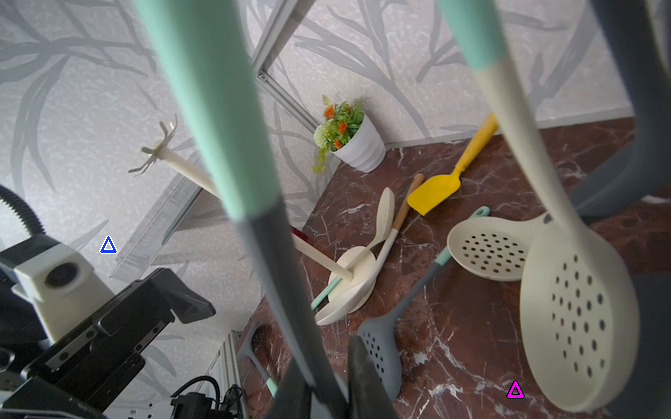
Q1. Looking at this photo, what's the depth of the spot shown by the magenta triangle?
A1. Approximately 24.4 centimetres.

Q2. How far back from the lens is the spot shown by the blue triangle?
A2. Approximately 64.9 centimetres.

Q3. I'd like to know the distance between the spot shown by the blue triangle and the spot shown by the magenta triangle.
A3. Approximately 90.1 centimetres.

